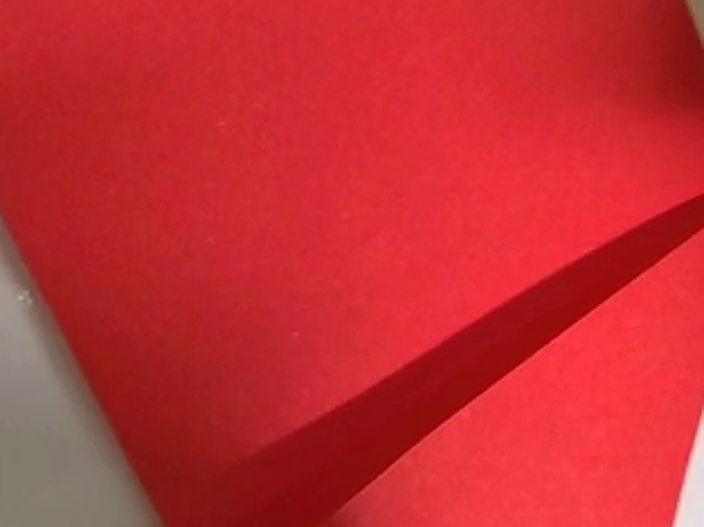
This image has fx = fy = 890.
The paper at [329, 66] — depth? I need it in mm. A rough figure will do.

approx. 116 millimeters

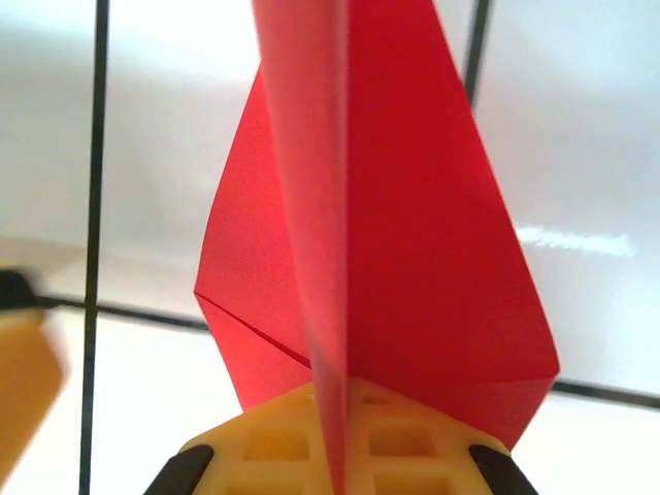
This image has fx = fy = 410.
Point [599, 424] — depth? I need it in mm. A rough figure will do.

approx. 108 millimeters

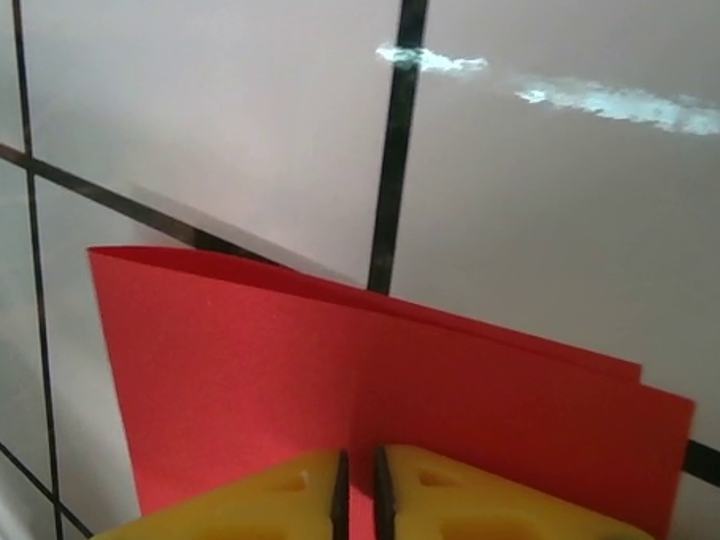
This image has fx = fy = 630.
The doubled paper at [319, 369] — depth? I need it in mm. A rough figure will do.

approx. 92 millimeters

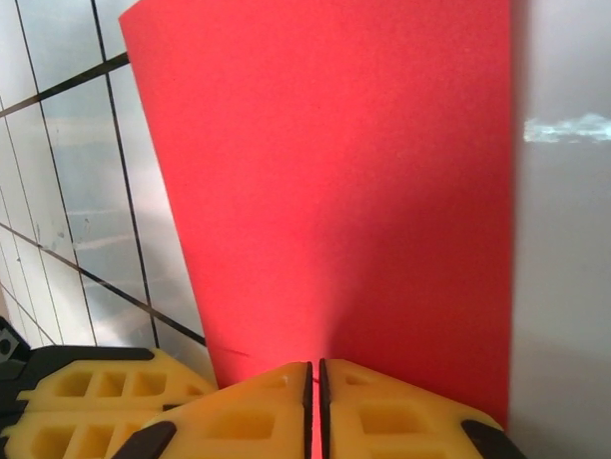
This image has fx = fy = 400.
Point [426, 389] — depth? I need it in mm. A rough figure will do.

approx. 78 millimeters

